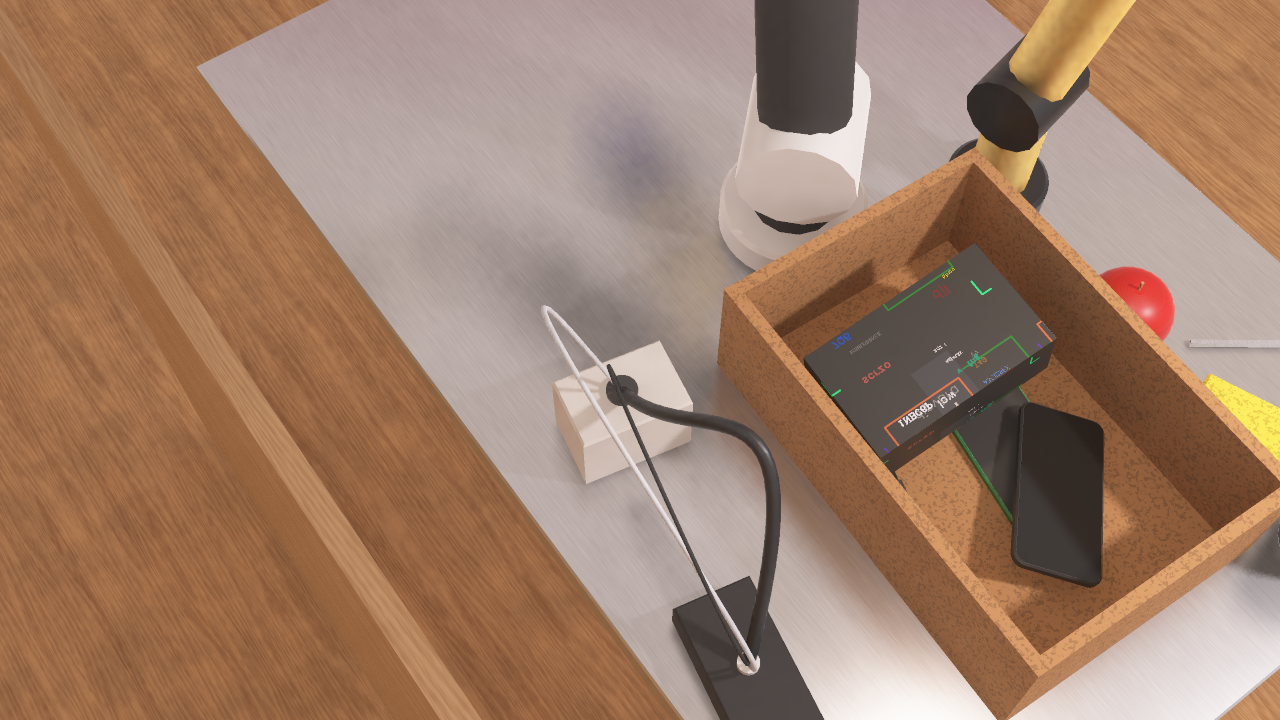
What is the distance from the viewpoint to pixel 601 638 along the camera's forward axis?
179.0cm

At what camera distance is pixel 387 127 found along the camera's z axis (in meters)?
1.40

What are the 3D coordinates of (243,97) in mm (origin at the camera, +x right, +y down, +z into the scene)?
(-386, -255, 1413)

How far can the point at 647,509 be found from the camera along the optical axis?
119.8 cm

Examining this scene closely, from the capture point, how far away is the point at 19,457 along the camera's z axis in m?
1.91

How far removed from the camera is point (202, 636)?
70.53 inches

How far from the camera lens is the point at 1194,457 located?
1.16 m

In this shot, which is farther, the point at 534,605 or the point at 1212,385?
the point at 534,605

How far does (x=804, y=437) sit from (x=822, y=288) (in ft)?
0.48

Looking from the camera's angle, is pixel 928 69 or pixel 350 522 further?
pixel 350 522

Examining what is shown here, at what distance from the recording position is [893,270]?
51.44 inches

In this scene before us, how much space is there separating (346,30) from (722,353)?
0.53m

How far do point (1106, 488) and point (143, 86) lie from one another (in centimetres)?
162.1

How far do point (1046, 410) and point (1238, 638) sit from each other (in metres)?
0.23

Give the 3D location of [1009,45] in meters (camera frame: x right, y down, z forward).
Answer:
(0.368, -0.313, 1.446)

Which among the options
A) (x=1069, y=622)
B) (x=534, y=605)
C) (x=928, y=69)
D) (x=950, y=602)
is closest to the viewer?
(x=950, y=602)

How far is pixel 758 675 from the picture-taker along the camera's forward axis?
1.10 m
